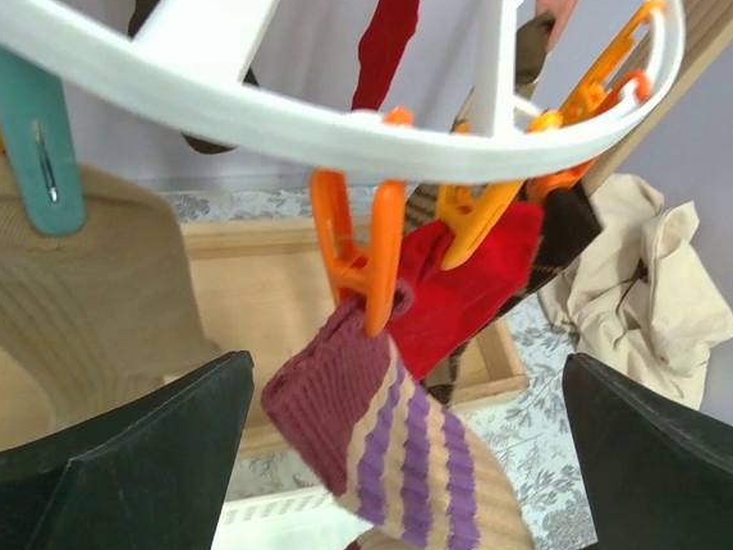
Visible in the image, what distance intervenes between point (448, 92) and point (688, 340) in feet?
1.387

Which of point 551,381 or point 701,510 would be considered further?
point 551,381

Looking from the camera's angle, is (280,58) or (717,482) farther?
(280,58)

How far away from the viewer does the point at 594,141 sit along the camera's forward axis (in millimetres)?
181

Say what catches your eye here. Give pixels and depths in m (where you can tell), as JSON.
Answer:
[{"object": "purple-striped sock", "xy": [384, 429], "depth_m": 0.215}, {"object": "hanger", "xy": [257, 115]}, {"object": "orange clip", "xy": [365, 250]}, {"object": "teal clip", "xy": [31, 134]}, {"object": "tan sock", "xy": [65, 289]}, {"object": "red sock", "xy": [462, 289], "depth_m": 0.250}]

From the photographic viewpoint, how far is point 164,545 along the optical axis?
100 millimetres

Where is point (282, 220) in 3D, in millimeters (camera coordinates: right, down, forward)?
(-93, -60, 629)

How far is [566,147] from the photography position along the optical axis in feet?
0.559

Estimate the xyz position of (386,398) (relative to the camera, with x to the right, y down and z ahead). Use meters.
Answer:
(0.009, 0.050, 0.219)

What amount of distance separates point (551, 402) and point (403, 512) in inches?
19.30

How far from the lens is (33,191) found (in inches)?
7.62

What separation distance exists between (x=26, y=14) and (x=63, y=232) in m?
0.116

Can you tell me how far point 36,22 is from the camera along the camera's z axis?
111mm

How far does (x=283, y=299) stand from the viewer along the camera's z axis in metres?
0.607

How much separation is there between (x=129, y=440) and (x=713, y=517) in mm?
88

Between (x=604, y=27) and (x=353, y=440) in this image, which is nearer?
(x=353, y=440)

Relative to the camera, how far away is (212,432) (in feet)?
0.406

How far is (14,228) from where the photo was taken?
20.8cm
